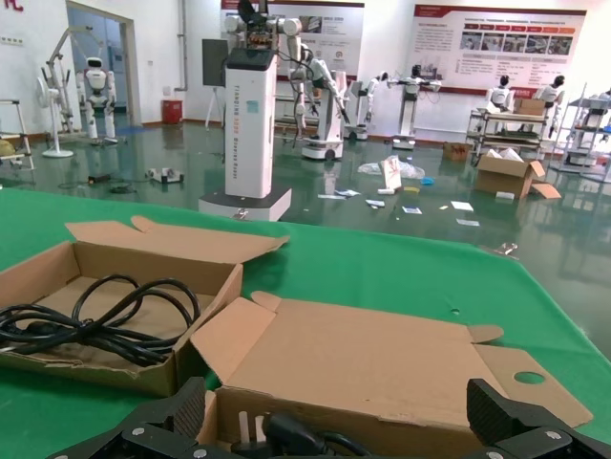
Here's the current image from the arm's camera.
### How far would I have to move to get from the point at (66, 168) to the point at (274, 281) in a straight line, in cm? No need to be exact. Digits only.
468

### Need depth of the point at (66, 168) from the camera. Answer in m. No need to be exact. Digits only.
4.27

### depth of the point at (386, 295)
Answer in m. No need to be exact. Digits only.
0.54

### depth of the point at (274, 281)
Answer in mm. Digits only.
558

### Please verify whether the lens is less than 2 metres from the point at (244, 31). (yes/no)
No

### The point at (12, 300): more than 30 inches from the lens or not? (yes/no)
No

